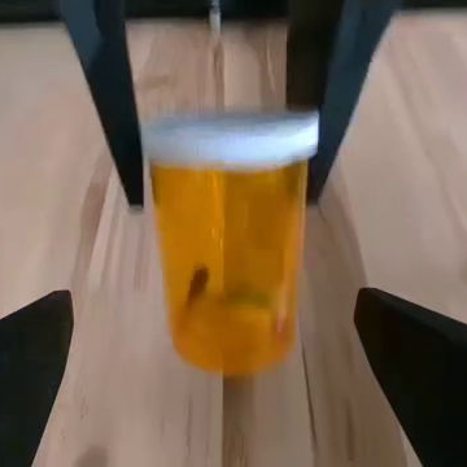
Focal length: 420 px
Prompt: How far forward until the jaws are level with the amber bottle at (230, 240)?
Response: About 0.018 m.

